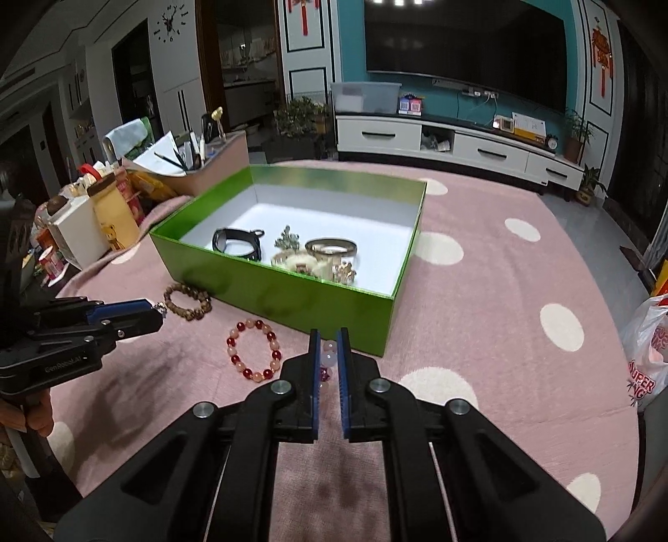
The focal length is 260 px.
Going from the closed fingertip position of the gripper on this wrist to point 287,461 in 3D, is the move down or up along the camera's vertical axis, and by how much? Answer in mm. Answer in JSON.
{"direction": "down", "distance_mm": 97}

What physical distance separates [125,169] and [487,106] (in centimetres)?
220.4

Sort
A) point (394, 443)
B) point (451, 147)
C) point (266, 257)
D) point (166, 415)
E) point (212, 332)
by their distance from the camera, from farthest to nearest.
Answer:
point (451, 147), point (266, 257), point (212, 332), point (166, 415), point (394, 443)

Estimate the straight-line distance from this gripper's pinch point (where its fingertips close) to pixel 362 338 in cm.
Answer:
7.0

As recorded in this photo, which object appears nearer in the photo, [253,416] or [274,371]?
[253,416]

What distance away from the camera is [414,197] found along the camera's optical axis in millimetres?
305

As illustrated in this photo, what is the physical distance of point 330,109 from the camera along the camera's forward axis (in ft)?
5.647

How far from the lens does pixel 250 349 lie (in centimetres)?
21.5

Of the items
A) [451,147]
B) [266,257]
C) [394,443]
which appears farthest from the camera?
[451,147]

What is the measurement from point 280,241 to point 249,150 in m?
2.580

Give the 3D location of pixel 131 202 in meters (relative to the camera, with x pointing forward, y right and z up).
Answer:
(0.400, -0.411, 0.141)

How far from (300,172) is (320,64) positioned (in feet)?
6.307

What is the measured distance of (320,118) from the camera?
5.690 ft

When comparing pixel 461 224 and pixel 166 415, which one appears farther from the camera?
pixel 461 224

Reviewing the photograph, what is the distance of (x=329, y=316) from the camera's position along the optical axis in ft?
0.623

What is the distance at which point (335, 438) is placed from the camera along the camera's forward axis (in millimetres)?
154

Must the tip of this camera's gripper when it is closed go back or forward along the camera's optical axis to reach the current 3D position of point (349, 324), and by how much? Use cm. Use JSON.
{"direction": "forward", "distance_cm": 5.7}

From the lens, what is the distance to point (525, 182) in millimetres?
1462

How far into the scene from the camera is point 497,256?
0.288 m

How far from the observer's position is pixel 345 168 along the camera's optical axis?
51.8 centimetres

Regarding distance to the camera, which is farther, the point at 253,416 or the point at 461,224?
the point at 461,224

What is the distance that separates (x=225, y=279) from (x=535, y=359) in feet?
1.000

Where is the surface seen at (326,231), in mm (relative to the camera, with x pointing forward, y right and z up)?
(343, -6, 53)

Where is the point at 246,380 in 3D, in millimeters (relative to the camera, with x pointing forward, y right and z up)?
(191, -70, -91)

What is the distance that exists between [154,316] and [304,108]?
198.1cm

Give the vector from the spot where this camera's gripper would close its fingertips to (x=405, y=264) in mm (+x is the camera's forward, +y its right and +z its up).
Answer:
(48, 52, 41)

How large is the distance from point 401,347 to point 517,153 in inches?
75.51
